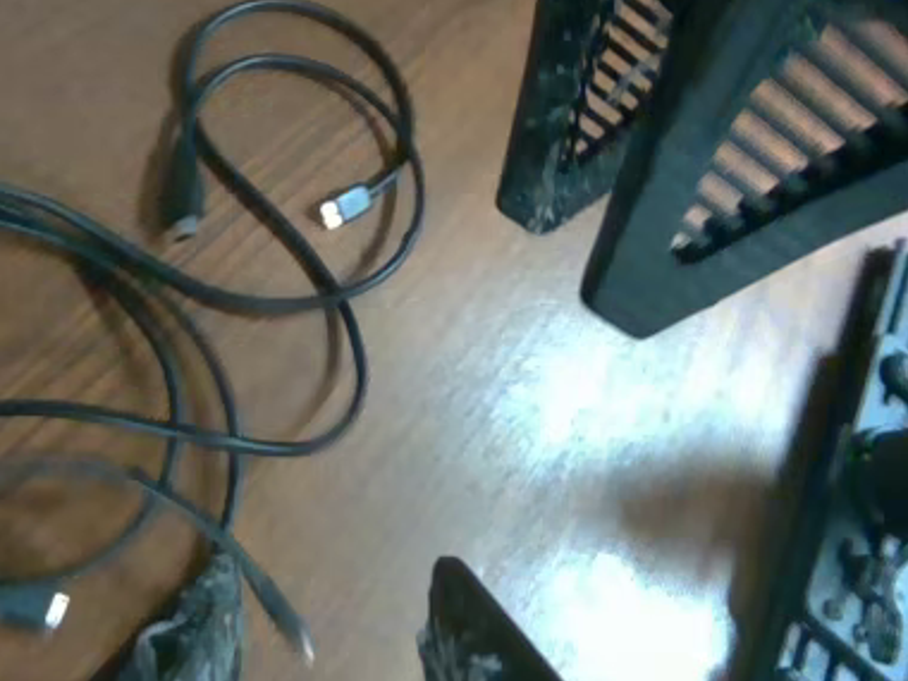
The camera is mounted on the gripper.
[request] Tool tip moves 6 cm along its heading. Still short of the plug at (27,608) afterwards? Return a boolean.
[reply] True
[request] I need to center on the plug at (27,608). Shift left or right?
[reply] Left.
